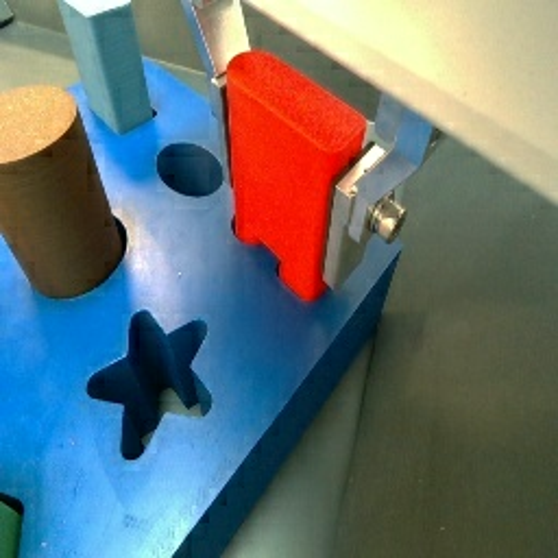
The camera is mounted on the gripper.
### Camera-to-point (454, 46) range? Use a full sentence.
The camera sees point (454, 46) at a depth of 6.5cm.

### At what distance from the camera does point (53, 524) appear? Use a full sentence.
The distance between the lens and point (53, 524) is 9.7cm.

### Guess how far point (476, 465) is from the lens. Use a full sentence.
As far as I can tell, point (476, 465) is 11.2cm from the camera.

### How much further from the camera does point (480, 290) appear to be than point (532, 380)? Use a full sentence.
Behind point (532, 380), at a greater camera distance, sits point (480, 290), by 3.7cm.

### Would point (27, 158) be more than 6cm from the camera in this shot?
Yes.

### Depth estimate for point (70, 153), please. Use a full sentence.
From the lens, point (70, 153) is about 11.9cm away.

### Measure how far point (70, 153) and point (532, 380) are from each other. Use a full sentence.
The real-world distance between point (70, 153) and point (532, 380) is approximately 17.0cm.

